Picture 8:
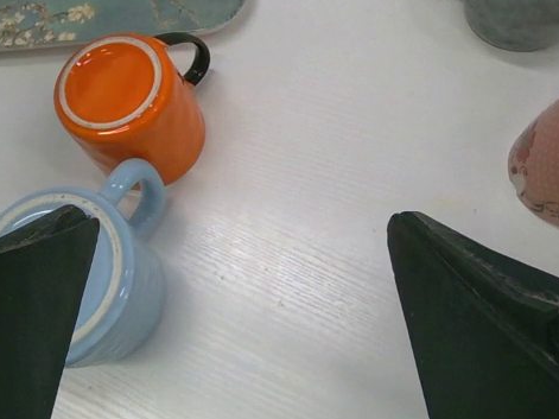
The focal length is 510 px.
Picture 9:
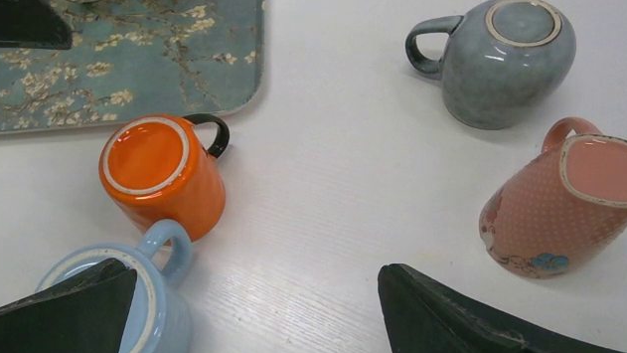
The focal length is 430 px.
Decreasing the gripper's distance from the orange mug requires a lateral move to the left.
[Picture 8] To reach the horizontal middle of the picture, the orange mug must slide right.
